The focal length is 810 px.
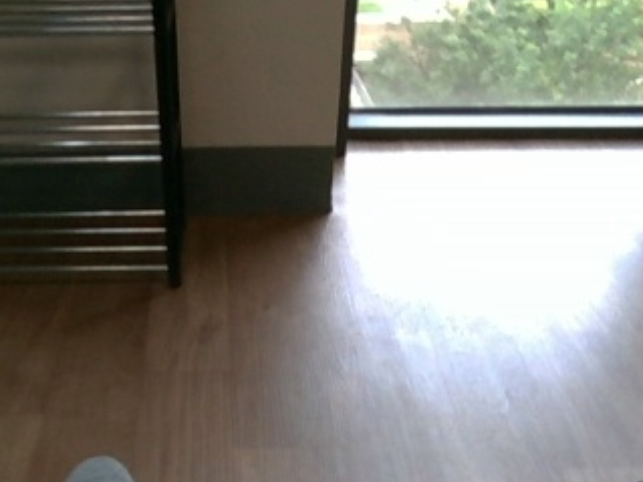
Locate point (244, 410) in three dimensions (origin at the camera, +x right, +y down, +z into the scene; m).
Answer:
(-0.087, 0.193, 0.901)

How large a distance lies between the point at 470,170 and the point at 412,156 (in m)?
0.122

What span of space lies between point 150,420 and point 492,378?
0.417 m

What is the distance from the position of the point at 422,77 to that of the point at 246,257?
0.713 m

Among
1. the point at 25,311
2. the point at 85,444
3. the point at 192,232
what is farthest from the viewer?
the point at 192,232

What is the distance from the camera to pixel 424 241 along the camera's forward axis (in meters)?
1.320

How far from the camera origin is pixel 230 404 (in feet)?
2.973

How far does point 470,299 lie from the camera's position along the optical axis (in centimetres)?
116.3

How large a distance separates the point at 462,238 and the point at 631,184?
443 millimetres

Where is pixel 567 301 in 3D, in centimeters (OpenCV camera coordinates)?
(34.3, 8.8, 117.5)

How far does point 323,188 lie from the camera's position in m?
1.302

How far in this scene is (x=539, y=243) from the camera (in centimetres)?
134.5

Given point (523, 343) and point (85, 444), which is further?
point (523, 343)

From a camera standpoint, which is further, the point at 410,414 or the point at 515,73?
the point at 515,73

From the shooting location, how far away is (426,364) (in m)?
1.013

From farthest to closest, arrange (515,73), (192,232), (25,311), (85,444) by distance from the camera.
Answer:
(515,73)
(192,232)
(25,311)
(85,444)

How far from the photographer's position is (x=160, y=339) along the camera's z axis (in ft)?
3.329

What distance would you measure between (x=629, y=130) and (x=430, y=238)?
673 mm

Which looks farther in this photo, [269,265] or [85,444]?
[269,265]

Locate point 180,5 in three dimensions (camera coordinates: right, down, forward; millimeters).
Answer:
(-195, -322, 1121)

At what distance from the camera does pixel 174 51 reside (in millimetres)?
1000

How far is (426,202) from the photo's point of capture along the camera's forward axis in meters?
1.461

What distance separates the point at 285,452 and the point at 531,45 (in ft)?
3.927
